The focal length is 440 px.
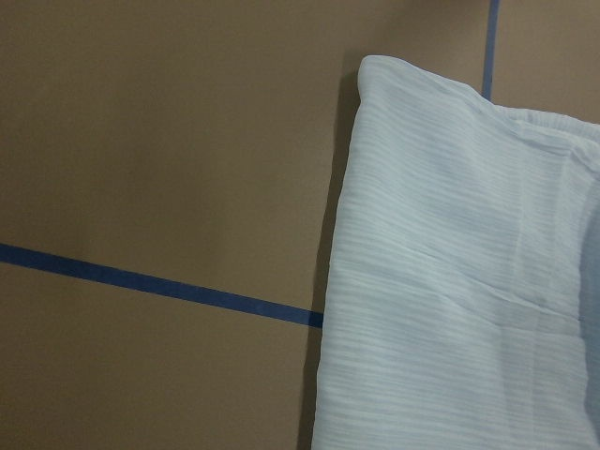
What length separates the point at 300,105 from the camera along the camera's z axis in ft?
1.052

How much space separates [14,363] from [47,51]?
0.186 meters

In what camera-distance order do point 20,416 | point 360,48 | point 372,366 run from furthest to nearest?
point 360,48
point 372,366
point 20,416

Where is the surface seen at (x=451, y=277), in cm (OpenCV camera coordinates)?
(11.3, 3.8, 32.6)

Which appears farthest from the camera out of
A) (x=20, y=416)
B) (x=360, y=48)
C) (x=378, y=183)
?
(x=360, y=48)

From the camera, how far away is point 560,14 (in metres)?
0.437

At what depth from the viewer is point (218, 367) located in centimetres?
26.4

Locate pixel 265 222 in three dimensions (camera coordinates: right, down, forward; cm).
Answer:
(-2.3, -0.3, 29.2)

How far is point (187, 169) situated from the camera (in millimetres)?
282

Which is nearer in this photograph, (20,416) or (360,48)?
(20,416)

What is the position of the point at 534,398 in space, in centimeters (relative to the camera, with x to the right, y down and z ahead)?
(18.0, 13.2, 33.4)

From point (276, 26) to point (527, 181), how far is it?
248 mm

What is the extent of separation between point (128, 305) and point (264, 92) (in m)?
0.171

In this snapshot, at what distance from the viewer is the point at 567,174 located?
0.397 m

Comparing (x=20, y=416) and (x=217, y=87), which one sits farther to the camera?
(x=217, y=87)

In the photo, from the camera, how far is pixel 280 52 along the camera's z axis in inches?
12.75

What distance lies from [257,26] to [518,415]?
1.146 ft

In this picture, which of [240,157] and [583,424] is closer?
[240,157]

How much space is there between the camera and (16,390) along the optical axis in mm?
229

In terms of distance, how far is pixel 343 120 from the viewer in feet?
1.085

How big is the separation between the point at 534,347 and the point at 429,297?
0.097 m

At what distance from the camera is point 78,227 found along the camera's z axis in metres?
0.255

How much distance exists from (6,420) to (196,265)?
0.413ft
